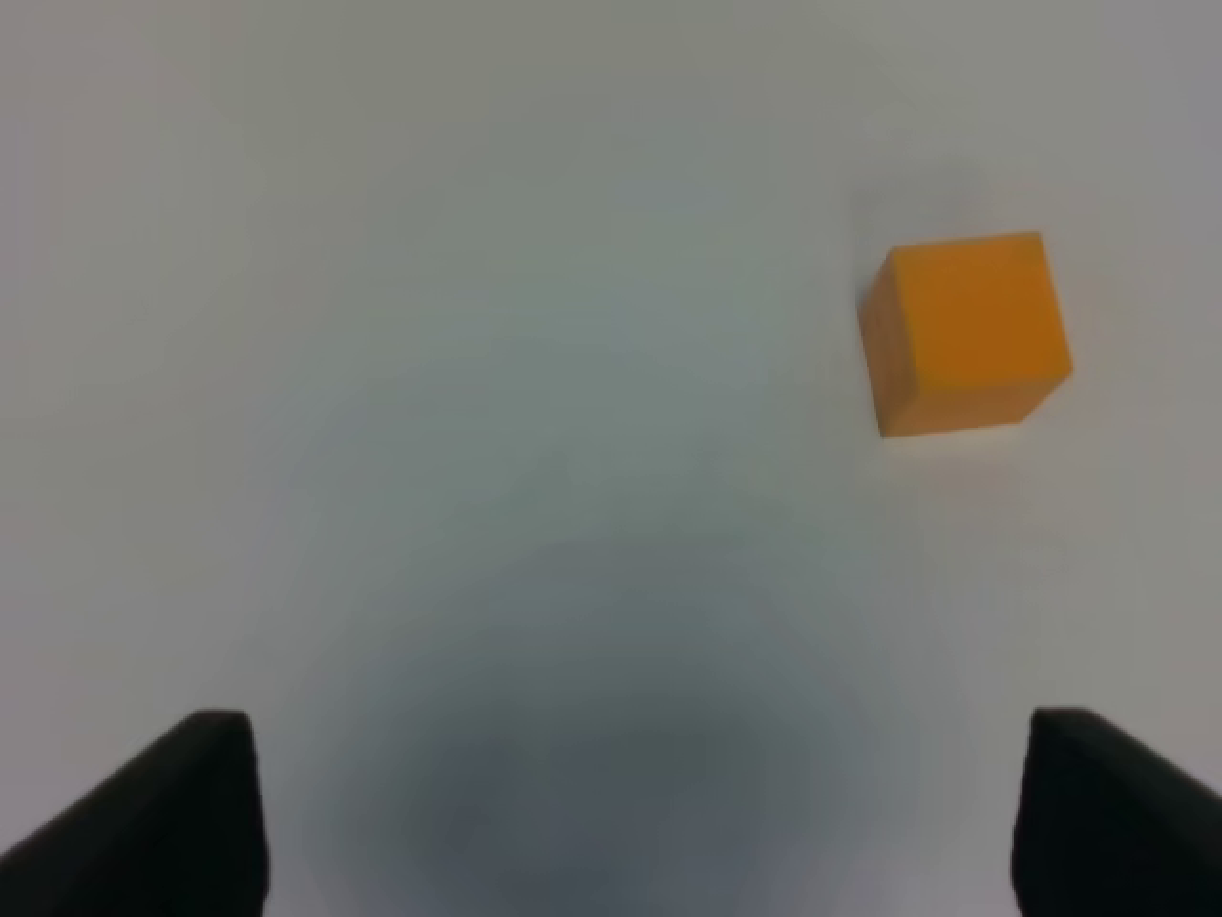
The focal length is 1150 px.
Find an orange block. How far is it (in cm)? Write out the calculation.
Pixel: (961, 316)
Opposite edges: (865, 345), (1060, 322)
Size in pixels = √((1060 − 865)² + (345 − 322)²) = 196 px
Physical size ≈ 5.2 cm
Distance from the camera = focal length × physical size ÷ size in pixels = 1150 × 5.2 ÷ 196 = 30.5 cm
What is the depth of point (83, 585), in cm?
30.6
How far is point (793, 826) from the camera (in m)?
0.291
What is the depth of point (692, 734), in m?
0.298
